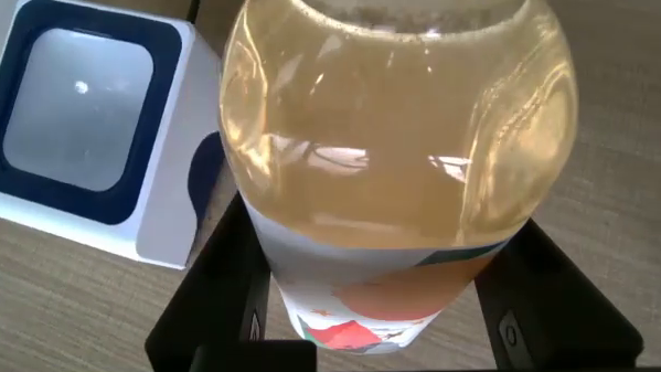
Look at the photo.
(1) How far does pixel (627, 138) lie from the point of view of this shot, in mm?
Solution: 188
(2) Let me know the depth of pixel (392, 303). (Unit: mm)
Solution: 86
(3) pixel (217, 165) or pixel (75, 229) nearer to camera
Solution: pixel (75, 229)
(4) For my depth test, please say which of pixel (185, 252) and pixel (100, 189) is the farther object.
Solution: pixel (185, 252)
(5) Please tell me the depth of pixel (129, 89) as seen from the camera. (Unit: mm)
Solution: 153
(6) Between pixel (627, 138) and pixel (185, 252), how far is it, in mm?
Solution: 237
